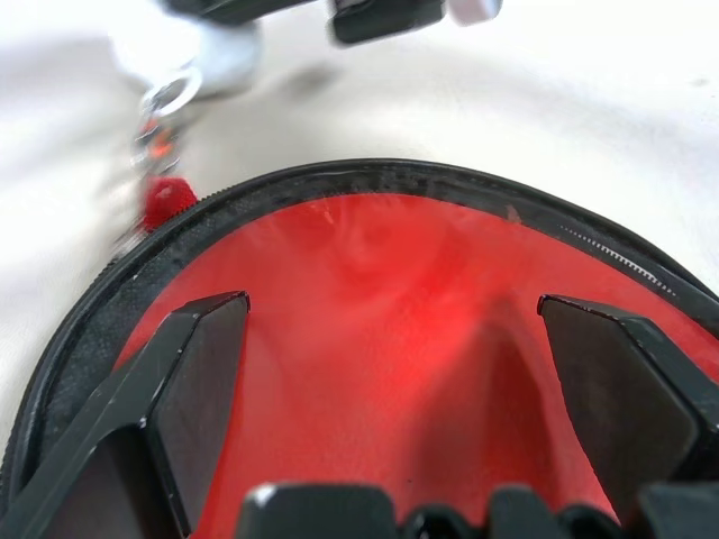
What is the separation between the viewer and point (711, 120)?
200 mm

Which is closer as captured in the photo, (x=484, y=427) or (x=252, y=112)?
(x=484, y=427)

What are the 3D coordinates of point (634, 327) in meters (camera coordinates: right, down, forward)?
(0.047, 0.010, 0.075)

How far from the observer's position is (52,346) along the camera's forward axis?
0.094 meters

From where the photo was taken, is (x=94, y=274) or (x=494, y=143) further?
(x=494, y=143)

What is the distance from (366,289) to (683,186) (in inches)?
5.59

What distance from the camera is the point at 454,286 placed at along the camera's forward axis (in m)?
0.121

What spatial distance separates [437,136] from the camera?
179mm

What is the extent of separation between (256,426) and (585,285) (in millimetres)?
96

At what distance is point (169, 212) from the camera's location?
0.135 m

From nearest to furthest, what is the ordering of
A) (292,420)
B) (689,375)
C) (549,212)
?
(689,375) → (292,420) → (549,212)

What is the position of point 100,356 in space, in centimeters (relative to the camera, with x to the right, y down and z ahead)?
(-5.7, 1.9, 9.7)

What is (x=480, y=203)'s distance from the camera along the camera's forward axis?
0.138 meters

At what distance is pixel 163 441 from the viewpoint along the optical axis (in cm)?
6.1

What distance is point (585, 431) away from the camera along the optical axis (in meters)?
0.085

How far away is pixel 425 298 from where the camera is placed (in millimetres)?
118

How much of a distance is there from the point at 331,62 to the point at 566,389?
6.73 inches

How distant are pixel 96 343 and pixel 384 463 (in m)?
0.069

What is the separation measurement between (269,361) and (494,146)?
0.128 m

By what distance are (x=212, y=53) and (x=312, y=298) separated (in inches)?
4.41

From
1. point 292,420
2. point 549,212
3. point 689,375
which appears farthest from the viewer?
point 549,212

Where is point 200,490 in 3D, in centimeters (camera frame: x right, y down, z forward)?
(-2.5, 3.5, 7.0)

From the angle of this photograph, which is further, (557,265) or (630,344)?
(557,265)
